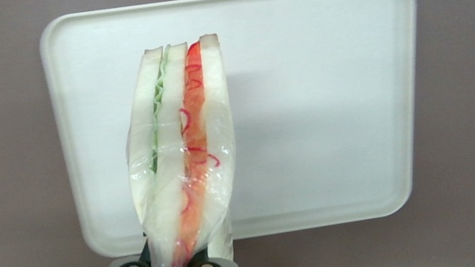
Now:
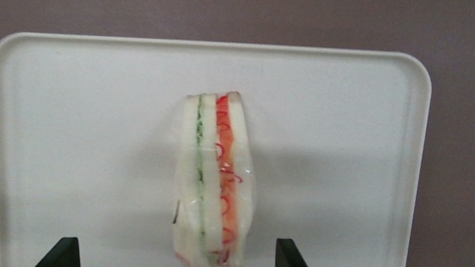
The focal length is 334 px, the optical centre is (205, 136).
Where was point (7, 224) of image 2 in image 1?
[81, 179]
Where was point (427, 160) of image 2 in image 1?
[417, 64]
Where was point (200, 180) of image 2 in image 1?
moved
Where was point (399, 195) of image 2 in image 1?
[398, 97]
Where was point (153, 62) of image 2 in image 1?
[178, 21]
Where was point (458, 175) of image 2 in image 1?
[444, 72]
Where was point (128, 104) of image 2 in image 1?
hidden
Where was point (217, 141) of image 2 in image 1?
moved
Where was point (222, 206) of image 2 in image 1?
moved
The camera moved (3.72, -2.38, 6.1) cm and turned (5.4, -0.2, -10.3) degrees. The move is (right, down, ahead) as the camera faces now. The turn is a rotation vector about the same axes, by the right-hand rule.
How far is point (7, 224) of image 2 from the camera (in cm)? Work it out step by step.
Same point in image 1: (81, 179)
Lens distortion: small
With the camera's turn undone = (81, 179) rotated by (-5.4, 0.2, 10.3) degrees = (72, 188)
Shift in x = 72 - 7 = 65 px
Pixels from centre = 72 - 205 = -133 px
Depth = (focal length · move right - pixels from centre · move ahead) / shift = (334 · 3.72 - (-133) · 6.1) / 65 = (1242.48 - (-811.3)) / 65 = 2053.78 / 65 = 31.6 cm
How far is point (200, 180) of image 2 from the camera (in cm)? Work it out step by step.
Same point in image 1: it moved, so can't triangulate
Depth ≈ 23.5 cm
